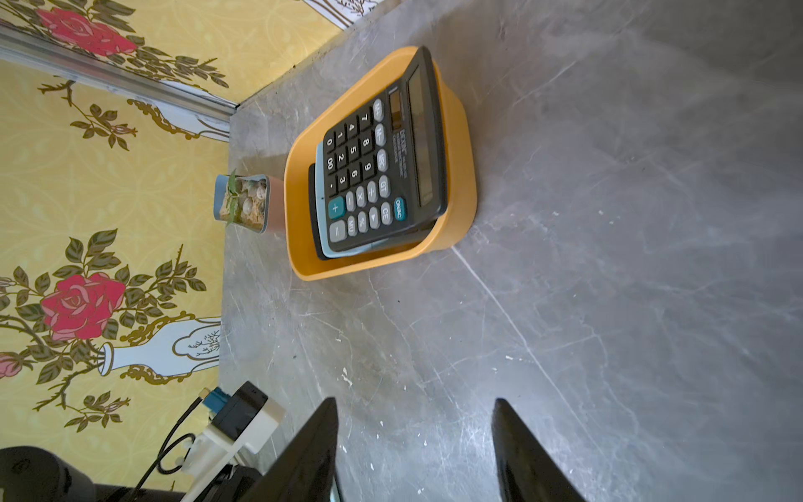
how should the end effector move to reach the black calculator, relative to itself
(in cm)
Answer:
left by 2.4 centimetres; up by 3.8 centimetres; forward by 18.1 centimetres
